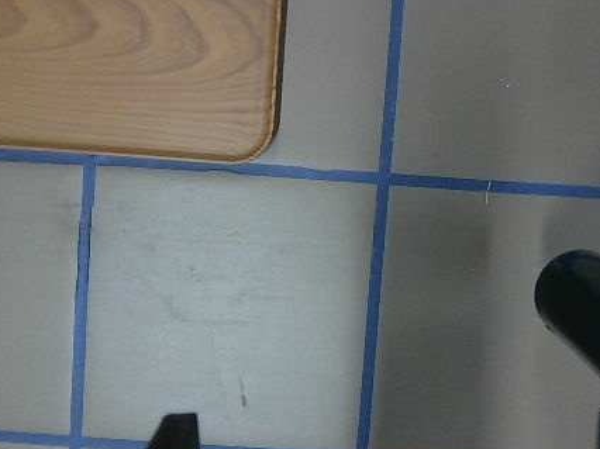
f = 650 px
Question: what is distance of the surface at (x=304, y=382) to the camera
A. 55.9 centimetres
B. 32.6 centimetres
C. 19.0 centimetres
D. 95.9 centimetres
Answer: A.

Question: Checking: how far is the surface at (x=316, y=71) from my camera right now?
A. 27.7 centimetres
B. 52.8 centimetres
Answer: B.

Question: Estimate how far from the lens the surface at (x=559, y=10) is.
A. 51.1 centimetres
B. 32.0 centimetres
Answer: A.

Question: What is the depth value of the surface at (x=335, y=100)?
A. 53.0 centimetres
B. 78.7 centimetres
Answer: A.

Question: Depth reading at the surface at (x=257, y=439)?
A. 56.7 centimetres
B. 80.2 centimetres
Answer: A.

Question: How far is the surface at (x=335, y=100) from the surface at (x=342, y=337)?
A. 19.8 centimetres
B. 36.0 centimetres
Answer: A.

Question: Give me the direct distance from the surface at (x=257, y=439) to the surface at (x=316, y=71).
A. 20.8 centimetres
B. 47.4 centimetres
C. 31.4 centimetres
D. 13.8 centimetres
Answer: C.

